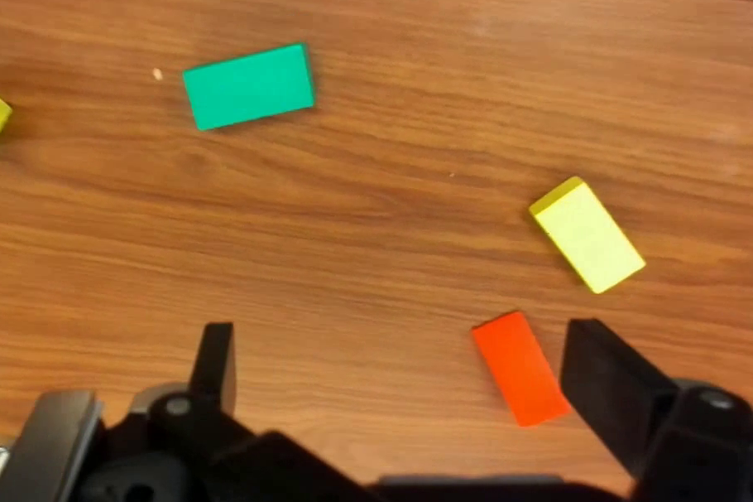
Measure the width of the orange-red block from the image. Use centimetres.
About 3.3 centimetres.

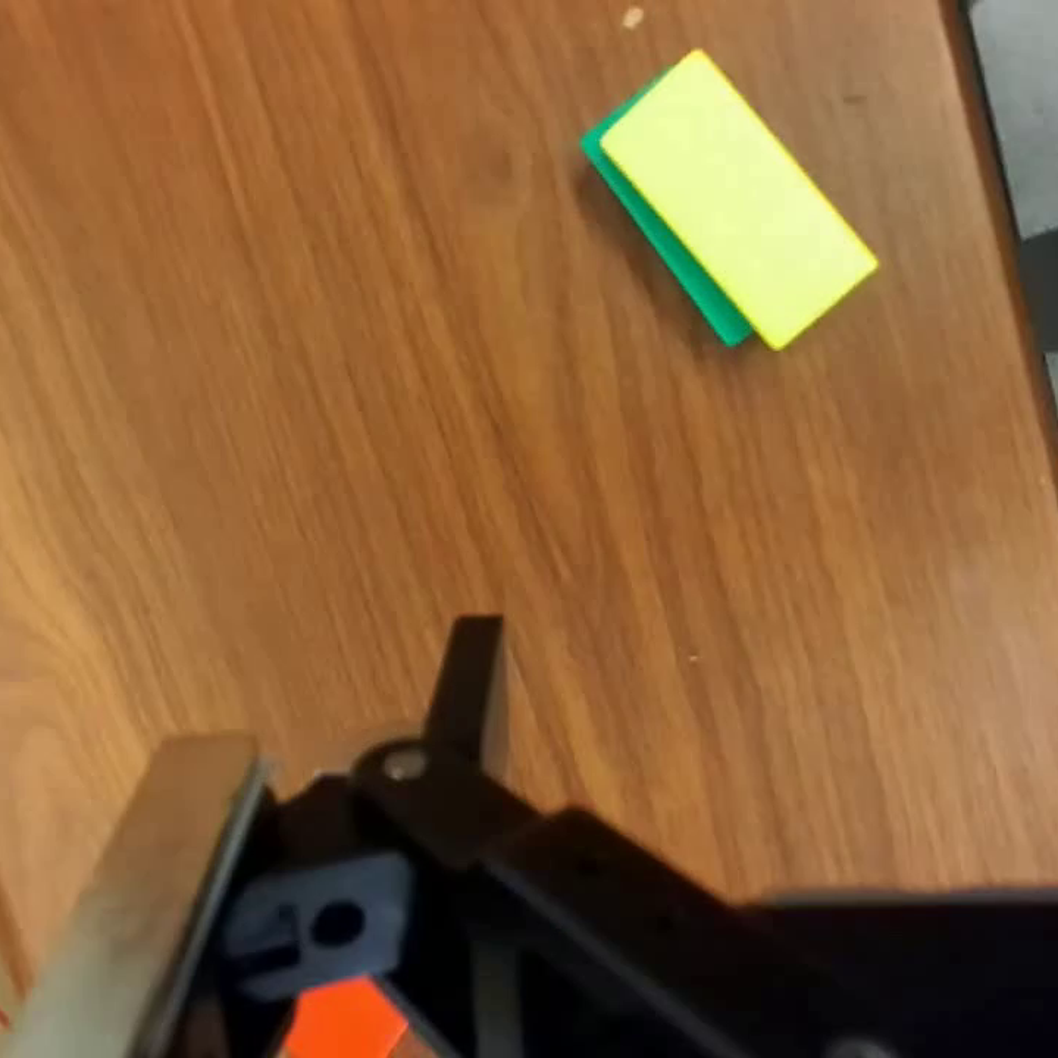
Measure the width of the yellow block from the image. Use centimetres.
About 2.8 centimetres.

